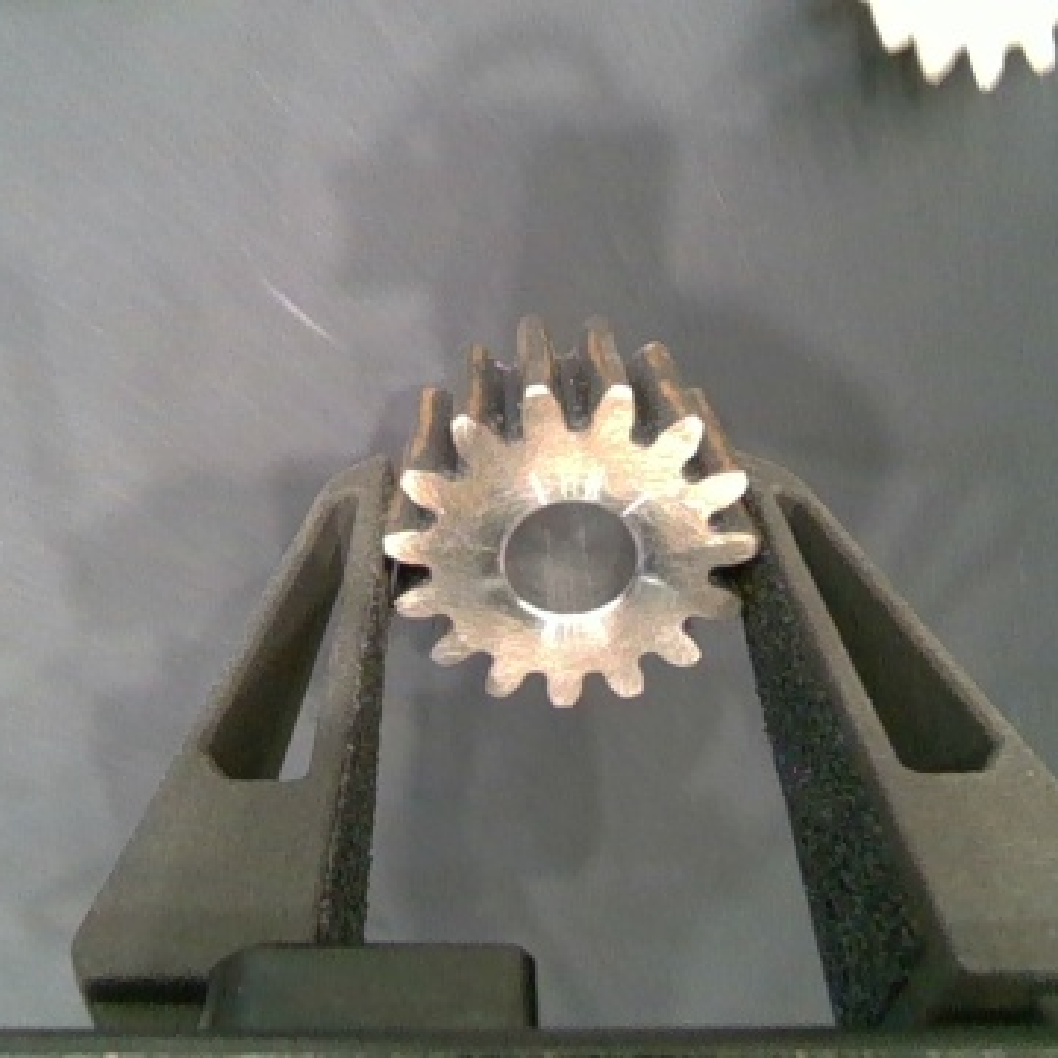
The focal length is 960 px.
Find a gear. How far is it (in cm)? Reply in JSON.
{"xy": [556, 530], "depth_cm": 10.6}
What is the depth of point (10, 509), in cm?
19.7
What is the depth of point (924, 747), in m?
0.085
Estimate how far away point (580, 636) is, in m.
0.110
